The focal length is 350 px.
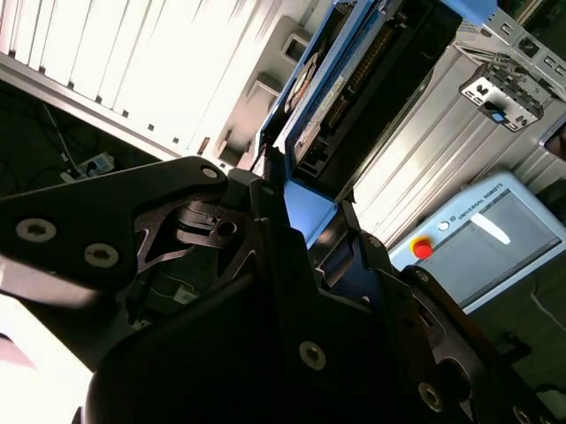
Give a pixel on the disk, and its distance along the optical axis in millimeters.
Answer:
(354, 79), 124 millimeters

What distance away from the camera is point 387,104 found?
4.92 inches

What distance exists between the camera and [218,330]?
0.068 meters

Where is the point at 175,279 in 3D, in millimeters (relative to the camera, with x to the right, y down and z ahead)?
(-528, 347, 1740)

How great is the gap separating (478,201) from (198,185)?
55.4 cm

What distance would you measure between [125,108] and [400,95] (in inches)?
18.93

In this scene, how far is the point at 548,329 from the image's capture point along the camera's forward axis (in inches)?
75.85

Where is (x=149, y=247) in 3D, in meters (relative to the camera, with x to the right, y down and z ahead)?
(-0.037, 0.011, 0.098)

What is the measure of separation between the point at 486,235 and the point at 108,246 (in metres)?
0.638

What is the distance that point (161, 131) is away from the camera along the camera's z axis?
1.720 ft

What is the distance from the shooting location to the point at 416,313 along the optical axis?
9.3cm

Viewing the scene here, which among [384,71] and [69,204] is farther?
[384,71]

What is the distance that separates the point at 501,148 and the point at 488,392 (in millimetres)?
552

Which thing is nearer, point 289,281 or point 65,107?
point 289,281

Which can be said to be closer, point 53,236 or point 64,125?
point 53,236

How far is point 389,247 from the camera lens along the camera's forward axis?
0.632m

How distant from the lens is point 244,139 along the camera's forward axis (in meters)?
0.521

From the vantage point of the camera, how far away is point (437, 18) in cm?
11.3
